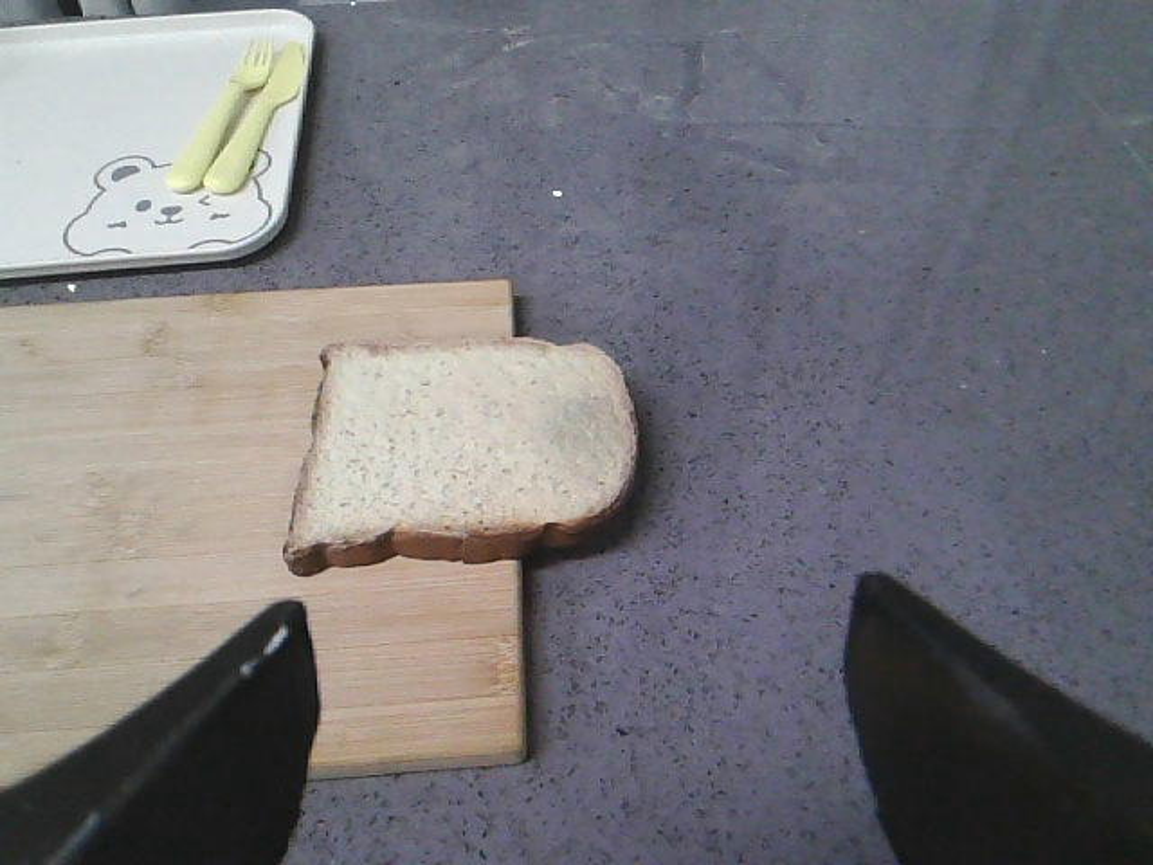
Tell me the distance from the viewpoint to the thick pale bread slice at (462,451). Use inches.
Approximately 14.4 inches.
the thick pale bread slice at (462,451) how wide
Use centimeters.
Approximately 13.6 centimeters.
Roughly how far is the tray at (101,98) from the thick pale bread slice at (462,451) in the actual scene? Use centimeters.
Approximately 41.0 centimeters.
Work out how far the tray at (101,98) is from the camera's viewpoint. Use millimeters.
Approximately 589 millimeters.
